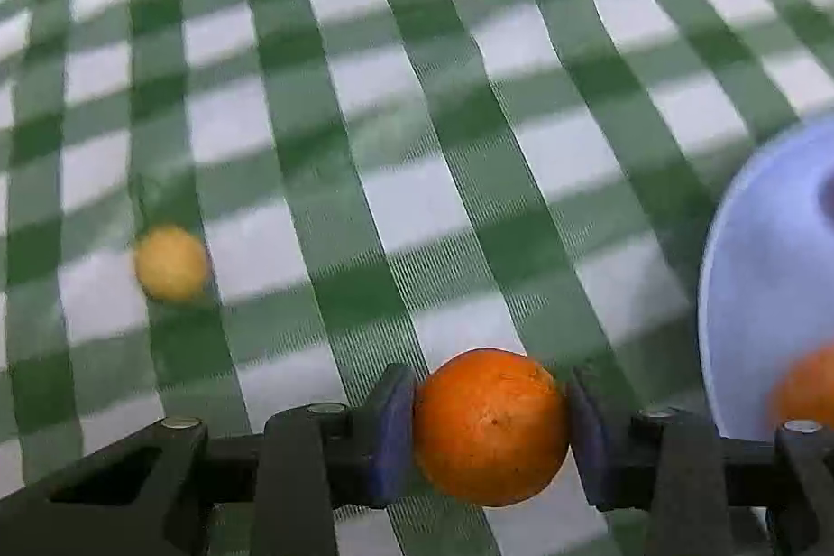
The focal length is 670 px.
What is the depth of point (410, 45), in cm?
27.3
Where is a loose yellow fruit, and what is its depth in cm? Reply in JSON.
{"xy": [171, 262], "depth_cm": 20.2}
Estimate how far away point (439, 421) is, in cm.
13.8
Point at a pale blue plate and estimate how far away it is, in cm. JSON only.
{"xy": [747, 264], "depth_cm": 22.4}
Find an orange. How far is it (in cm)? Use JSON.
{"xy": [490, 438], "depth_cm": 13.3}
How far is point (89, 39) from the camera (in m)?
0.269
